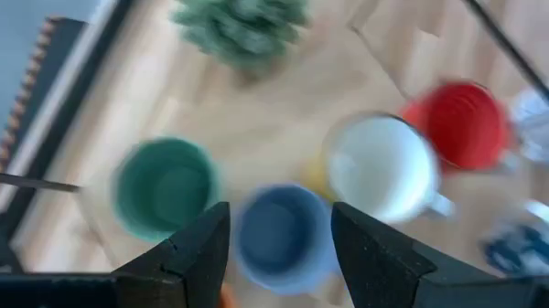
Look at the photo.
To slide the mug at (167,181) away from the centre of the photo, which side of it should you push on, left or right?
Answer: right
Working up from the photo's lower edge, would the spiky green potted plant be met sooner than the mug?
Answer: no
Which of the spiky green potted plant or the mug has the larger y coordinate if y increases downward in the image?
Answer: the mug
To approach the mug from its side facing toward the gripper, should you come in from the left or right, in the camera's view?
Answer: right
